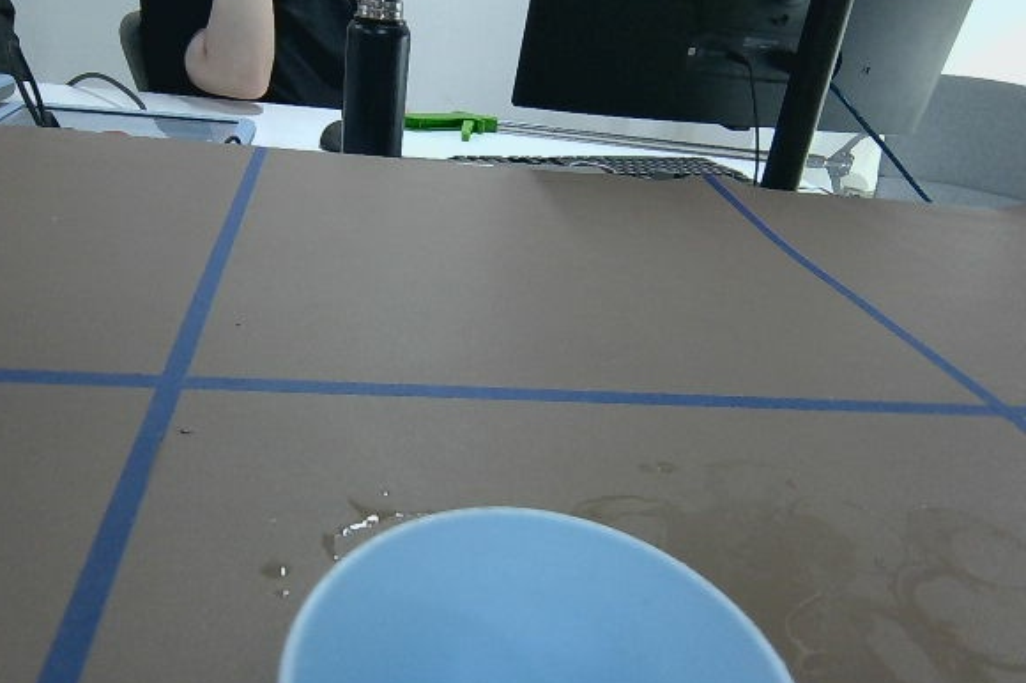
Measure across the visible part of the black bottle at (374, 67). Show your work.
True size ≈ 6.6 cm
Endpoints: (346, 65), (406, 70)
Apparent size = √((406 - 346)² + (70 - 65)²) = 60 px
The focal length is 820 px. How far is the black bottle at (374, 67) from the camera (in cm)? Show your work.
Distance from the camera = focal length × true size / apparent size = 820 × 6.6 / 60 = 90.2 cm
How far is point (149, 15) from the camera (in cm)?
127.4
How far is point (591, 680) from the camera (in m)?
0.186
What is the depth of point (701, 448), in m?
0.343
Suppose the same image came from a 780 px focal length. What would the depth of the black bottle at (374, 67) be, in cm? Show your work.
Distance from the camera = focal length × true size / apparent size = 780 × 6.6 / 60 = 85.8 cm
